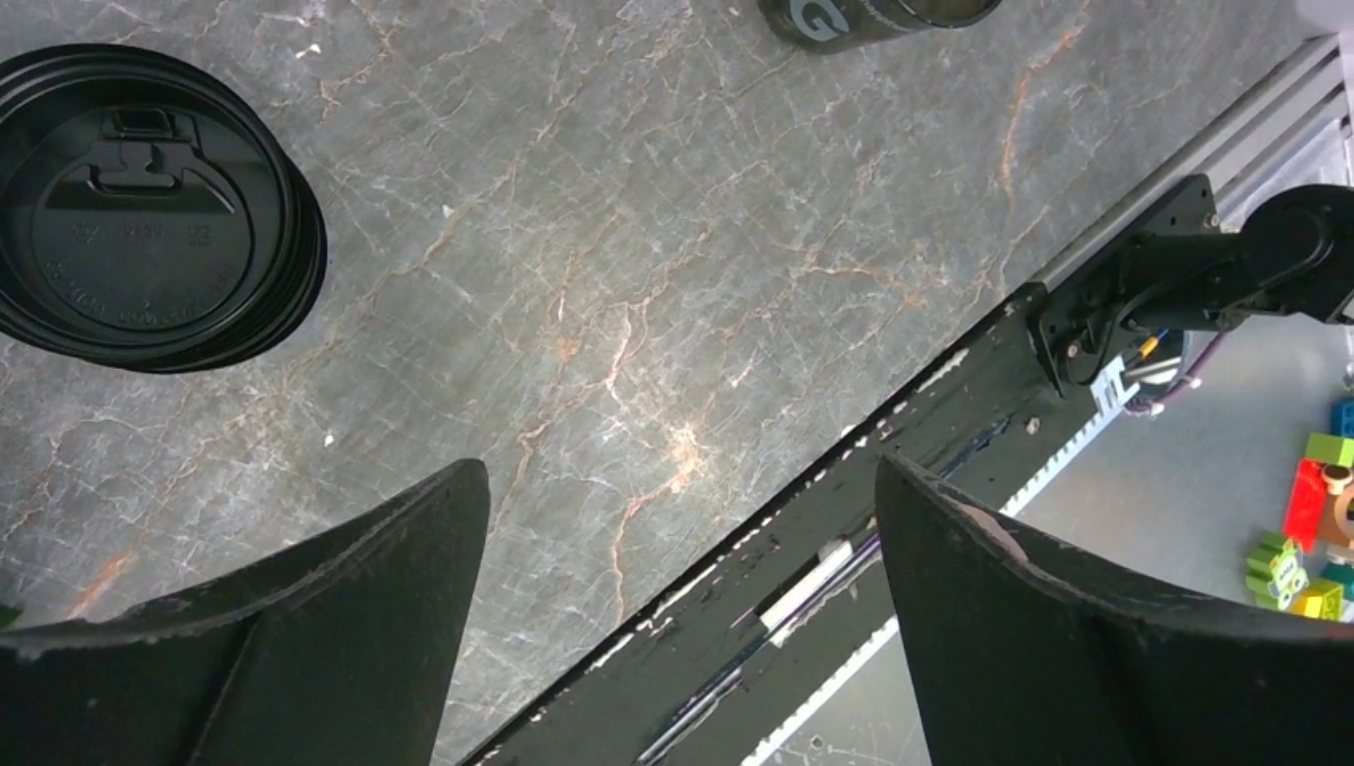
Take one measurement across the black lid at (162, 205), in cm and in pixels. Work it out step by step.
True span ≈ 9.4 cm
Edge pixels: (162, 56), (162, 371)
Apparent span = 371 - 56 = 315 px
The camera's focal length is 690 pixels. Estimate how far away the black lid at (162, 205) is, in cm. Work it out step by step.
Distance from the camera = focal length × true span / apparent span = 690 × 9.4 / 315 = 20.6 cm
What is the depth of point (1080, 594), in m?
0.075
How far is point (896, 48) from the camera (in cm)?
37.7
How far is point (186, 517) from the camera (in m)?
0.265
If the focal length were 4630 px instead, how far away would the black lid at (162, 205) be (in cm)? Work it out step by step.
Distance from the camera = focal length × true span / apparent span = 4630 × 9.4 / 315 = 138.2 cm
